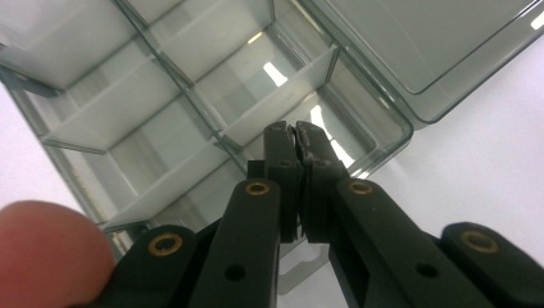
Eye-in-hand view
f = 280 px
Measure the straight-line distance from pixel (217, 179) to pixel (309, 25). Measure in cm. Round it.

about 10 centimeters

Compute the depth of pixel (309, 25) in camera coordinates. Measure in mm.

about 161 millimeters

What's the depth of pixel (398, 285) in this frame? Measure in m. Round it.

about 0.05 meters

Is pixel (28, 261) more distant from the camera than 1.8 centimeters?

yes

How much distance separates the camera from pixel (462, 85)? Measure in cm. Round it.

about 15 centimeters

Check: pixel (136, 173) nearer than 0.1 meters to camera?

no

